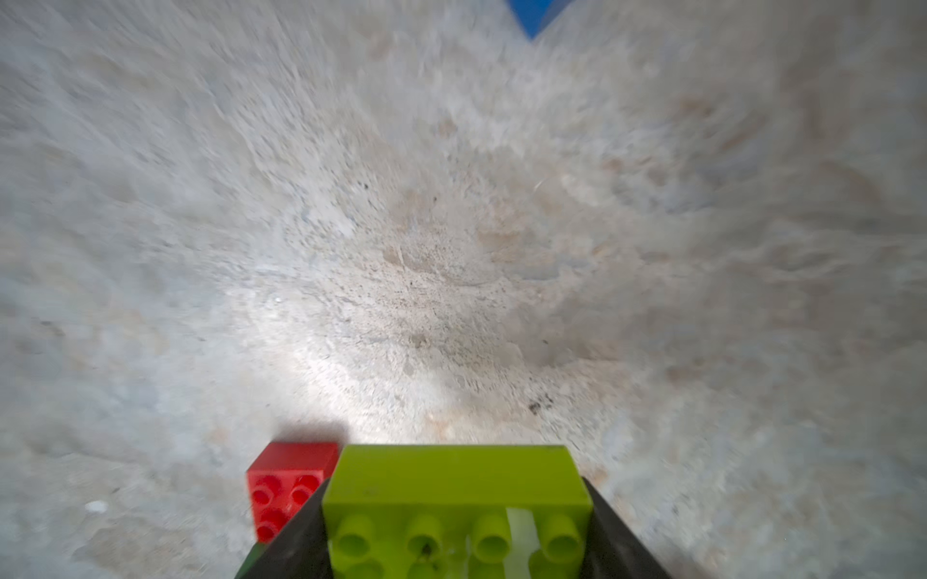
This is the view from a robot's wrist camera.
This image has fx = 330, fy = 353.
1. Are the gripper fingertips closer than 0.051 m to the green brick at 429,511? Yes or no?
yes
